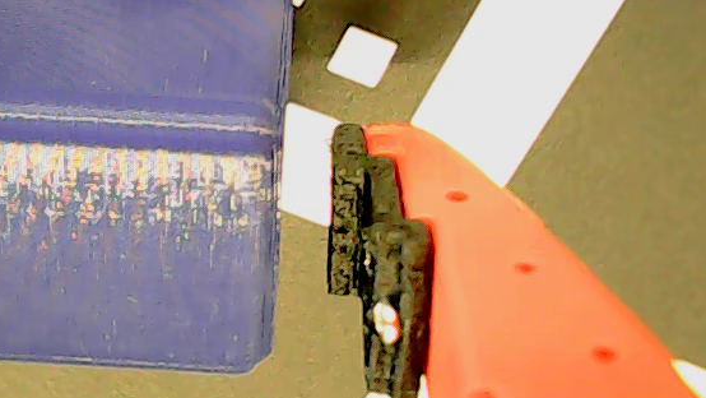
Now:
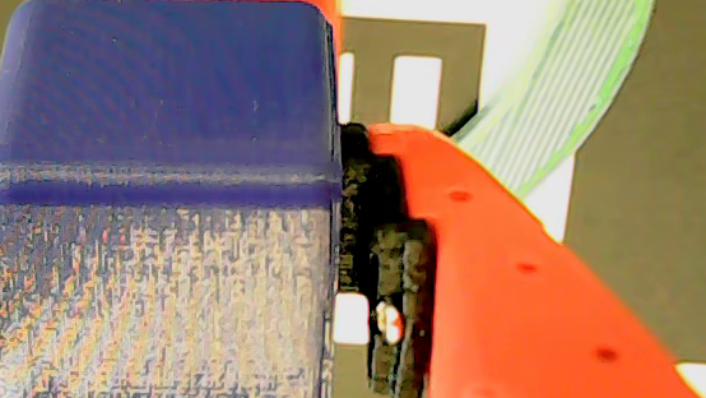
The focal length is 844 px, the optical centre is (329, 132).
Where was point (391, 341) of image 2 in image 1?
moved
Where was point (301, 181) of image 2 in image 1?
moved
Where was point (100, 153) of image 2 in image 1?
moved
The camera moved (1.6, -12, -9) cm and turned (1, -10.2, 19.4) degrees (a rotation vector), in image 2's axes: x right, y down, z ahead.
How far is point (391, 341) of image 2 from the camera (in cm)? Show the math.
Match in image 1: it moved, so can't triangulate
Depth by eye ≈ 10.5 cm
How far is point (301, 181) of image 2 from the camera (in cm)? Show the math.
Match in image 1: it moved, so can't triangulate
Depth by eye ≈ 10.5 cm
